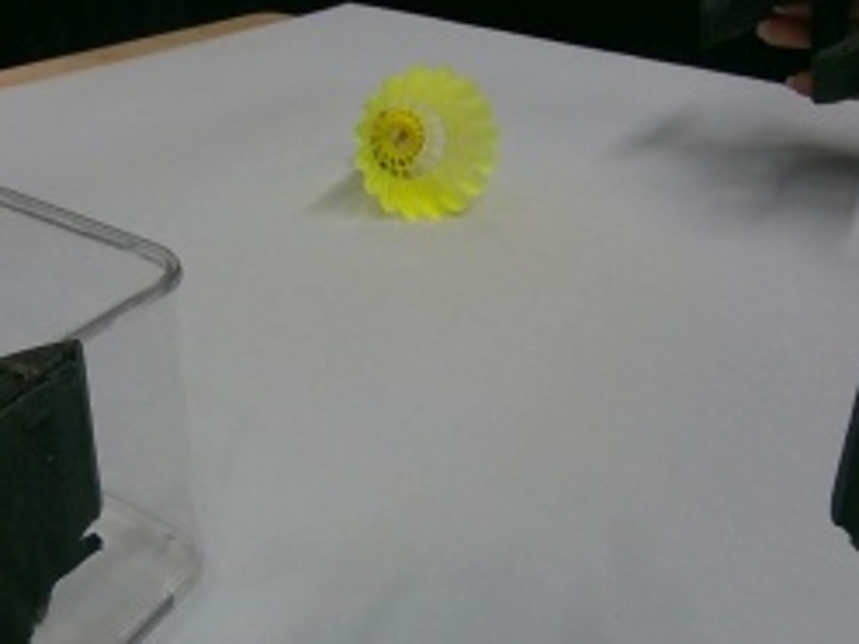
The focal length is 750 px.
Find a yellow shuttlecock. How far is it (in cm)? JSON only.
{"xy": [427, 126], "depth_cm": 33.0}
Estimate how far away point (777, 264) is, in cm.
32.6
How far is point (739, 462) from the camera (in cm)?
22.1
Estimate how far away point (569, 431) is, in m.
0.225
